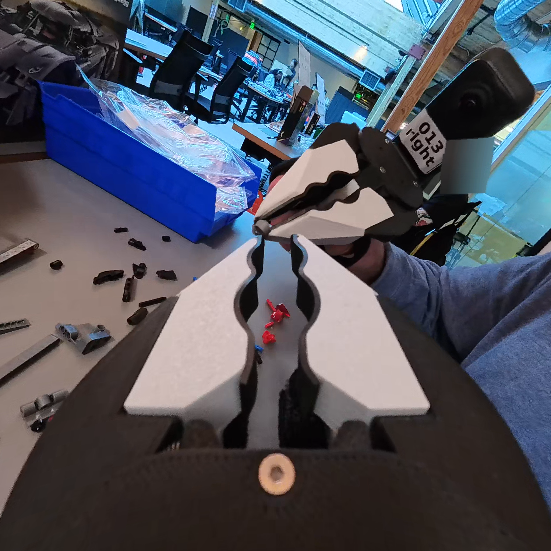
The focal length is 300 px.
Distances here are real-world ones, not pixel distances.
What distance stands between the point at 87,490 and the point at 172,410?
0.69 inches

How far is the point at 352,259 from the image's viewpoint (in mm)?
222

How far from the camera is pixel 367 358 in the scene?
7.4 cm

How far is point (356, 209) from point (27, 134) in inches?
21.18

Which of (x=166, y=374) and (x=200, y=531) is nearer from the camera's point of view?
(x=200, y=531)

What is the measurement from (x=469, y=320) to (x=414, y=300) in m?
0.072

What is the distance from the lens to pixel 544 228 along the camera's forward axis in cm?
275.0

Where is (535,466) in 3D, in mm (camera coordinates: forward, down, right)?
(212, 135, 185)

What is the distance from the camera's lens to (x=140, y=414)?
0.063 meters

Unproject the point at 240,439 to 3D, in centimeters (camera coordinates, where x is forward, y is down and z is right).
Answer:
(25.6, 13.8, -3.0)

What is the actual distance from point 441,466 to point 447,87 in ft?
0.720

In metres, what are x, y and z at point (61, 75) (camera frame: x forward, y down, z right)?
(0.449, -0.306, -0.327)

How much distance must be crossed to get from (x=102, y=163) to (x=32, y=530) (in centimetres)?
48.3

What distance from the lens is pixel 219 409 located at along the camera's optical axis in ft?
0.226

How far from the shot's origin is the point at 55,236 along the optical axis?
1.106 feet

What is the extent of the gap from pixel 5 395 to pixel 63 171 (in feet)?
1.186

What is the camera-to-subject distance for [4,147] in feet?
1.378

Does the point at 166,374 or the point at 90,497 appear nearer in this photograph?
the point at 90,497

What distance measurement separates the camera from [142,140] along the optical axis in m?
0.414

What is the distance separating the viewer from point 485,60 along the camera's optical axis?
0.166 m
